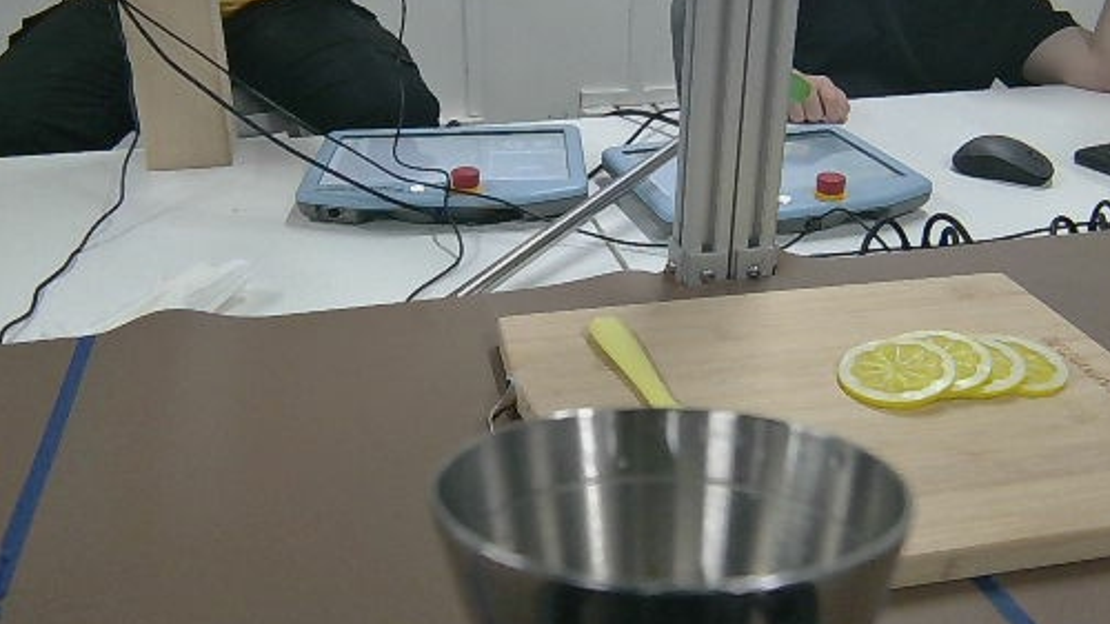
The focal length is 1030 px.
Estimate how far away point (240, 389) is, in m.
0.563
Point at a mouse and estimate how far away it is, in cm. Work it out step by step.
Pixel: (1006, 158)
Edge pixels: (956, 151), (1050, 165)
Apparent size = √((1050 − 956)² + (165 − 151)²) = 95 px
Real size ≈ 10.1 cm
Distance from the camera = focal length × real size / apparent size = 1030 × 10.1 / 95 = 109.5 cm
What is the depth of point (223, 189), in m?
1.119
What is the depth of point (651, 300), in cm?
64.2
